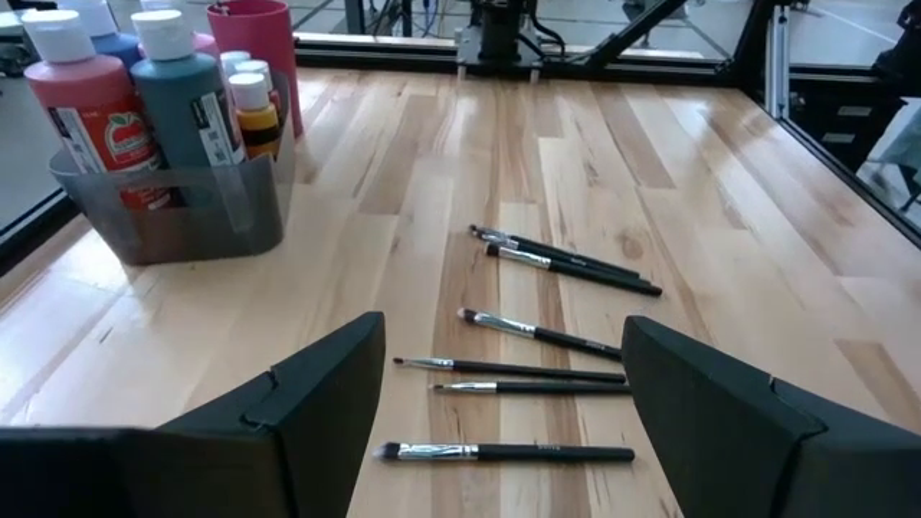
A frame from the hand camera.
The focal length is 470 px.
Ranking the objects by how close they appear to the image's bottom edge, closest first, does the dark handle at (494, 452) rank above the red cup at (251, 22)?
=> yes
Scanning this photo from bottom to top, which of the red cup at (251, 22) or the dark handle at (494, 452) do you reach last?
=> the red cup
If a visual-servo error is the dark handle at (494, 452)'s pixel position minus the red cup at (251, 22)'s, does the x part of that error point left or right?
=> right
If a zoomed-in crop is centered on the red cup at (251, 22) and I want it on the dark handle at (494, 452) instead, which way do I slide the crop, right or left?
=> right
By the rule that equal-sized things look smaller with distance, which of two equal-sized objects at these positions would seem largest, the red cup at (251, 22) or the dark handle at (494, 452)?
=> the dark handle
